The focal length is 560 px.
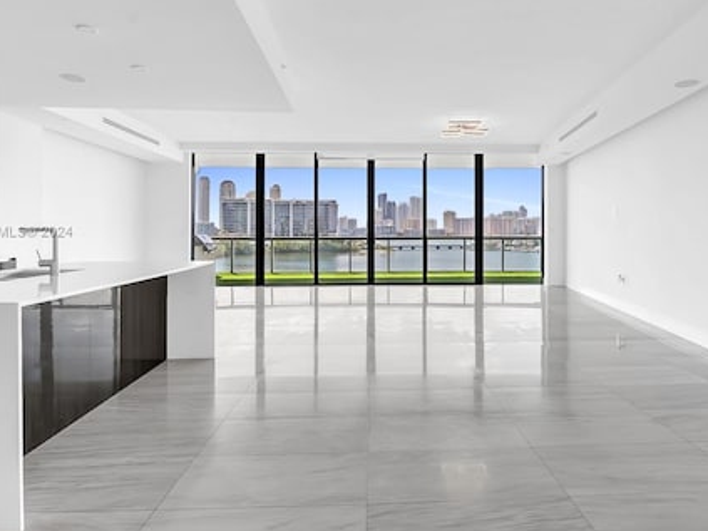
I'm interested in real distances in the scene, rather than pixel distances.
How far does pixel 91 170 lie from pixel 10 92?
3.83 m

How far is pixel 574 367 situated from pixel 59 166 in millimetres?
7272

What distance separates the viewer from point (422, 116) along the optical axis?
802 centimetres

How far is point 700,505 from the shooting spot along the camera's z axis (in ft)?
7.69

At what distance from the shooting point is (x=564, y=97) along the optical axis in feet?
22.5

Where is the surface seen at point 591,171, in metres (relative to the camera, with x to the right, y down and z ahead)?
(4.00, -1.58, 9.16)

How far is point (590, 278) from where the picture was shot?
953 cm

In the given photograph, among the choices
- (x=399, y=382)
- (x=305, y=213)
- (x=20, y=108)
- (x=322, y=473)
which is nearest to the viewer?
(x=322, y=473)

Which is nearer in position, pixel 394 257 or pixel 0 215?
pixel 0 215

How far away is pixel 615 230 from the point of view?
8.14 metres

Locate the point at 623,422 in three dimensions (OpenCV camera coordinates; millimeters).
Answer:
(1620, 942, 3341)

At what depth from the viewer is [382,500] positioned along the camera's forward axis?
2.50m

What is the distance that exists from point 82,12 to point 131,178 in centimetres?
781

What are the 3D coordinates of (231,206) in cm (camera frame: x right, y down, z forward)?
(-270, -133, 1278)

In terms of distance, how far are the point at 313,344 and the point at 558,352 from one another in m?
2.39

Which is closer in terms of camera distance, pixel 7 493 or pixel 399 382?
pixel 7 493

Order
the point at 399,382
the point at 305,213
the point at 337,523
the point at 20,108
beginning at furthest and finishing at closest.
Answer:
1. the point at 305,213
2. the point at 20,108
3. the point at 399,382
4. the point at 337,523

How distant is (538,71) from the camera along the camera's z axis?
573cm

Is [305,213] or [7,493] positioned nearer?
[7,493]

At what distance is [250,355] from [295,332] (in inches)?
46.4

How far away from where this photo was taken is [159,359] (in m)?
5.01

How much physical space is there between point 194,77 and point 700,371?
4.82m

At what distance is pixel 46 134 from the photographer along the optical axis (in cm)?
783
